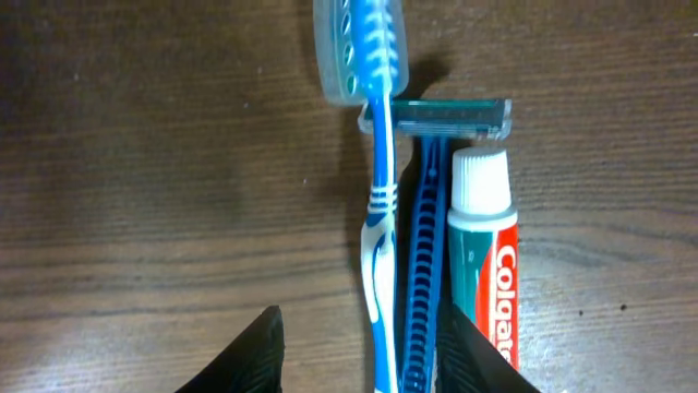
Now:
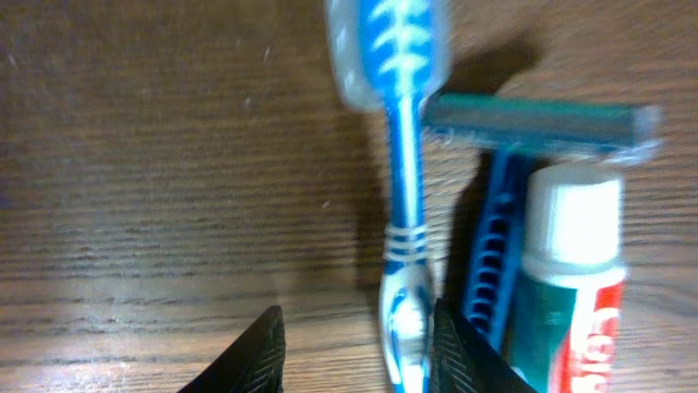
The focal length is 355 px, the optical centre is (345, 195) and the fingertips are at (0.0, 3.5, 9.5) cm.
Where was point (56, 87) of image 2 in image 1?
[107, 97]
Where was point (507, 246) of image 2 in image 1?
[436, 208]
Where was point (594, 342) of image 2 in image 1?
[500, 273]
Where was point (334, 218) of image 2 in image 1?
[312, 192]
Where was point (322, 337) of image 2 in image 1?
[307, 289]
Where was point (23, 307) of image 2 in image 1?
[70, 267]
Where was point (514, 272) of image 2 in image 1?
[442, 226]
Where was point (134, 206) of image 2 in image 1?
[160, 185]
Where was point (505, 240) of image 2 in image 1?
[435, 204]
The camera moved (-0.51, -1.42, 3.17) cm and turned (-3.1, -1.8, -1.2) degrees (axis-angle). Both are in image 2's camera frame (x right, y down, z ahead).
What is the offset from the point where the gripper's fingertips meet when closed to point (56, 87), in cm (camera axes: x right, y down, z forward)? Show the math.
In image 1: (107, 97)
Lens distortion: small
With the camera's turn undone = (107, 97) rotated by (3.1, 1.8, 1.2) degrees = (121, 73)
Parallax in x = 121 - 56 = 65 px
Pixels from centre = 121 - 345 = -224 px
Depth = (focal length · move right - pixels from centre · move ahead) / parallax = (355 · (-0.51) - (-224) · 3.17) / 65 = (-181.05 - (-710.08)) / 65 = 529.03 / 65 = 8.1 cm
Right of the camera = (x - centre x) · depth / focal length = (56 - 345) · 8.1 / 355 = -6.6 cm
Down from the camera = (y - centre y) · depth / focal length = (87 - 195) · 8.1 / 355 = -2.5 cm
Offset = (right, down, depth) - fingertips = (-6.6, -2.5, 8.1) - (0.0, 3.5, 9.5) = (-6.6, -6.0, -1.4) cm
Between the fingers? no
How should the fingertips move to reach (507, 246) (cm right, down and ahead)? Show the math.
In image 1: (436, 208)
Lens distortion: small
With the camera's turn undone = (436, 208) rotated by (3.1, 1.8, 1.2) degrees = (448, 191)
Parallax in x = 448 - 507 = -59 px
Pixels from centre = 448 - 345 = 103 px
Depth = (focal length · move right - pixels from centre · move ahead) / parallax = (355 · (-0.51) - 103 · 3.17) / (-59) = (-181.05 - 326.51) / (-59) = -507.56 / (-59) = 8.6 cm
Right of the camera = (x - centre x) · depth / focal length = (507 - 345) · 8.6 / 355 = 3.9 cm
Down from the camera = (y - centre y) · depth / focal length = (246 - 195) · 8.6 / 355 = 1.2 cm
Offset = (right, down, depth) - fingertips = (3.9, 1.2, 8.6) - (0.0, 3.5, 9.5) = (3.9, -2.3, -0.9) cm
Between the fingers? no
